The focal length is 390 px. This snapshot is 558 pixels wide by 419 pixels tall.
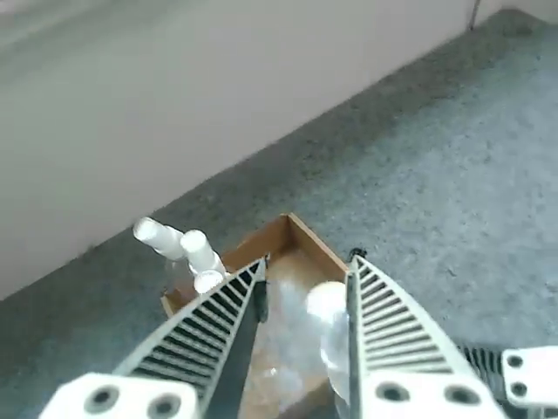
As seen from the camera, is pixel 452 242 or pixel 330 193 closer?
pixel 452 242

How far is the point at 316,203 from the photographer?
1.505ft

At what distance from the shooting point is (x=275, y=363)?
34.1 cm

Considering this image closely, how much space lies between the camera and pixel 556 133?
445 millimetres

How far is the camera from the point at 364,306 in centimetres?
10.4

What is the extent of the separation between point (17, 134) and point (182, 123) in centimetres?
16.7

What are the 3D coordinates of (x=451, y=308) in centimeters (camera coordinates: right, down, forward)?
(14.9, 8.6, 34.1)

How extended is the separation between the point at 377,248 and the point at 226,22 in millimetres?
289

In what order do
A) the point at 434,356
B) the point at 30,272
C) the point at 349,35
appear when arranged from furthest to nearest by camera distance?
the point at 349,35
the point at 30,272
the point at 434,356

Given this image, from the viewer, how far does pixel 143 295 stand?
16.84 inches

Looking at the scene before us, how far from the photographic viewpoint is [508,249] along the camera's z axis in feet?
1.200

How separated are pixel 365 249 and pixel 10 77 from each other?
37.2 centimetres

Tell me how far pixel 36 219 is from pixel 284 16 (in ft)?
1.194

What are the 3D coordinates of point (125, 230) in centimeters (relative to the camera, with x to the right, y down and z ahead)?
(-19.4, 2.8, 50.3)

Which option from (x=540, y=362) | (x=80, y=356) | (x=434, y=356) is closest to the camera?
(x=434, y=356)

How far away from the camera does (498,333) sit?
12.57 inches

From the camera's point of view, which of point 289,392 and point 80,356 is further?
point 80,356

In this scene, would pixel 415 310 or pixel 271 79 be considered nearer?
pixel 415 310

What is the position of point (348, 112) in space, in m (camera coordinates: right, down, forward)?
(0.099, -0.137, 0.560)

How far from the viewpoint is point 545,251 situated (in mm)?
356

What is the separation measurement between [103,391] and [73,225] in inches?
17.53

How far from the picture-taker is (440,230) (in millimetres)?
397

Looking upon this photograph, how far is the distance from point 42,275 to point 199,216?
20.1 cm
